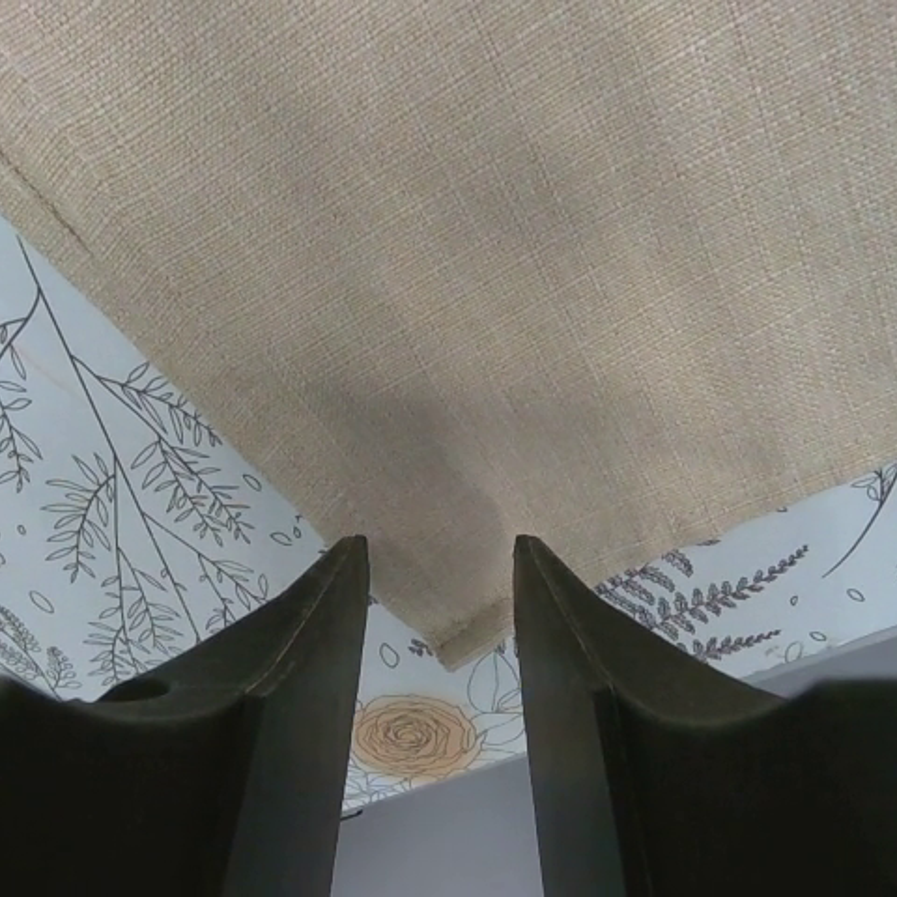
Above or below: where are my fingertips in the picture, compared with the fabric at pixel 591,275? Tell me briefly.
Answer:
The fingertips appear below the fabric at pixel 591,275 in the picture.
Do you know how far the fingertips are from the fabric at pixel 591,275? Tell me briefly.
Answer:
The distance separating the fabric at pixel 591,275 from the fingertips is 6.1 centimetres.
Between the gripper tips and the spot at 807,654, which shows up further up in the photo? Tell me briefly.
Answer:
In the photo, the gripper tips appear further up.
